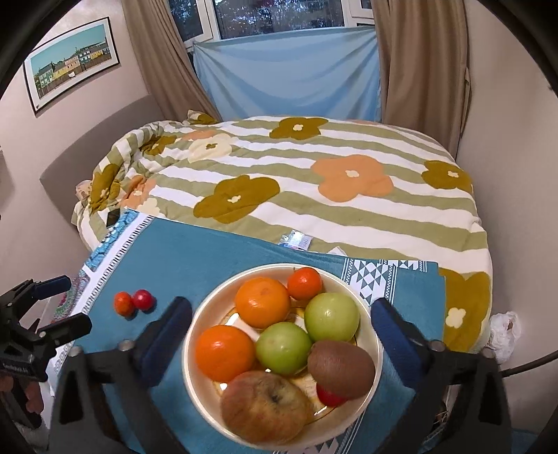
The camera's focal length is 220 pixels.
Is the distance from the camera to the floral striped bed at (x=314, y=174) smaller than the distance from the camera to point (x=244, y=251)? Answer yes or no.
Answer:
No.
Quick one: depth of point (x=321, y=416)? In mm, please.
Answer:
Looks like 144 millimeters.
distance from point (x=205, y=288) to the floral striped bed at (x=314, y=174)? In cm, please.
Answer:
53.9 centimeters
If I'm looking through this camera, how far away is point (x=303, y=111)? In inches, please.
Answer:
I'd estimate 48.0 inches.
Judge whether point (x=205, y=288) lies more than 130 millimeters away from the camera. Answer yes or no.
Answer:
Yes.
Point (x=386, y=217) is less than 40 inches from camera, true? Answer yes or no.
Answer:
Yes.
